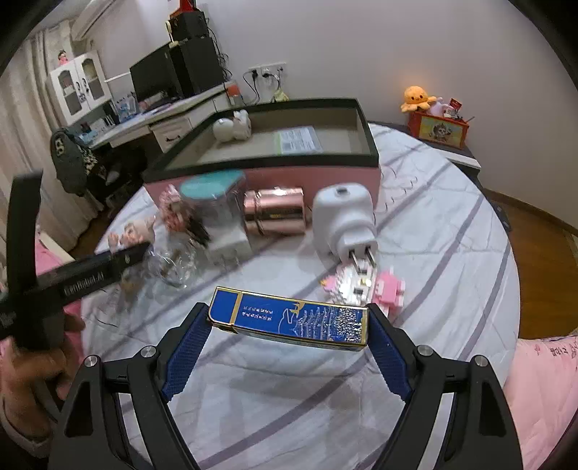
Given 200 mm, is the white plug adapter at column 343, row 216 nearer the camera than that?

Yep.

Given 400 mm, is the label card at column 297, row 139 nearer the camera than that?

Yep.

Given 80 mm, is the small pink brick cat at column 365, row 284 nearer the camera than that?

Nope.

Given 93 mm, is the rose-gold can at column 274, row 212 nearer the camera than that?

Nope.

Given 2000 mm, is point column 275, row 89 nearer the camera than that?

Yep.

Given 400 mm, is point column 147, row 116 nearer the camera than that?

Nope.

